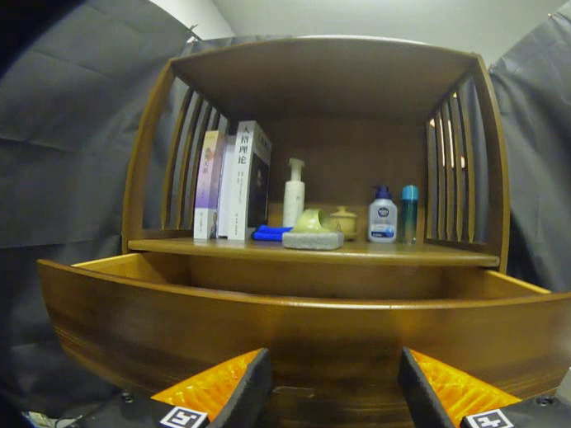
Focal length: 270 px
Q: Guess how far the small lidded jar at pixel [343, 222] is from the lens. (Unit: millimetres) A rough figure will do.
A: About 569 millimetres
Q: What distance is the blue cloth at pixel [269, 232] from the camera at, in millimetres? A rough figure will do.
A: About 521 millimetres
Q: I want to know how far the desk at pixel [452, 254] is from the camera. (Unit: millimetres) A rough figure will do.
A: About 308 millimetres
Q: Which object has the greater depth, the drawer at pixel [316, 341] or the pale green cup at pixel [311, 222]?
A: The pale green cup
Q: Give the 3D distance separating the pale green cup at pixel [311, 222] and the small dark handle at pixel [294, 392]. (Unit: millimetres) A rough figure will do.
A: About 248 millimetres
